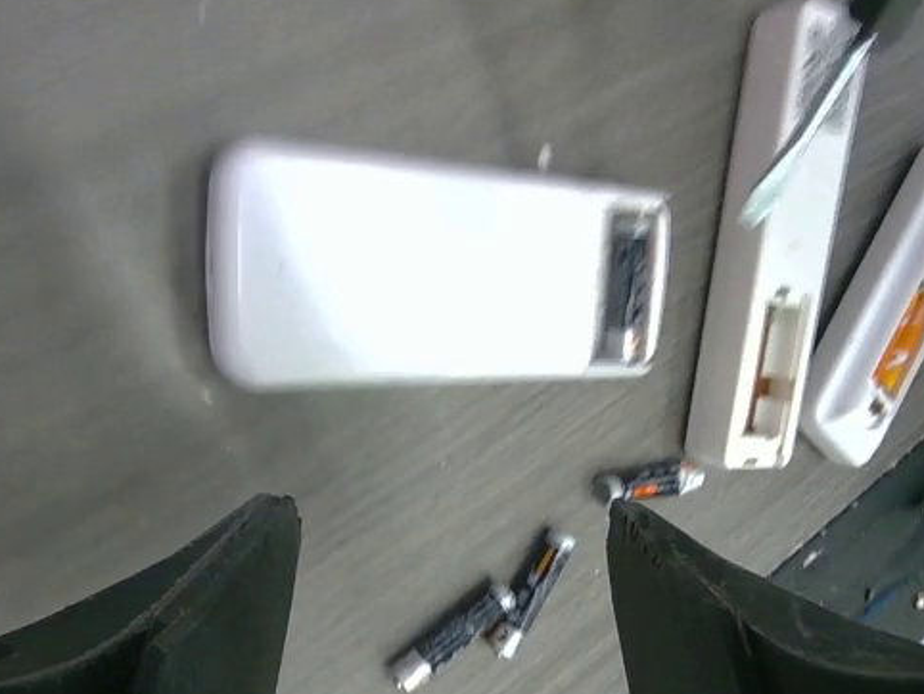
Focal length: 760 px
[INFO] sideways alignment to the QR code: 4.6 in right.
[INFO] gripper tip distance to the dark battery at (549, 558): 3.8 in.
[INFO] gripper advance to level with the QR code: 6.2 in.
